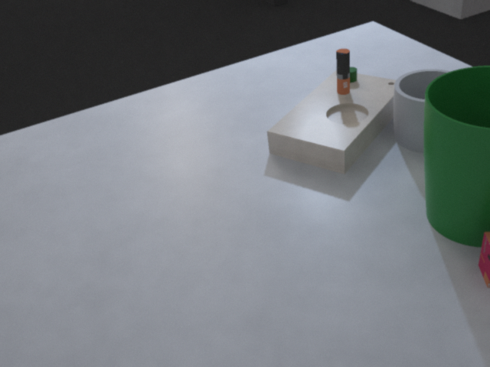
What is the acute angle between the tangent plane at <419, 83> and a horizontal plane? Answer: approx. 89 degrees
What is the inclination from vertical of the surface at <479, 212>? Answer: approx. 6 degrees
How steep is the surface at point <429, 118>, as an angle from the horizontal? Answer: approx. 88 degrees
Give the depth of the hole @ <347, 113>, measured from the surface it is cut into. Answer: approx. 0.5 cm
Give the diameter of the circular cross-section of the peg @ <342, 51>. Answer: approx. 1.4 cm
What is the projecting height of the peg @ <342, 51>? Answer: approx. 4.6 cm
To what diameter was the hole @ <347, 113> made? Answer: approx. 4.1 cm
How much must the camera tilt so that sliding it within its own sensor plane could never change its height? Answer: approx. 54 degrees
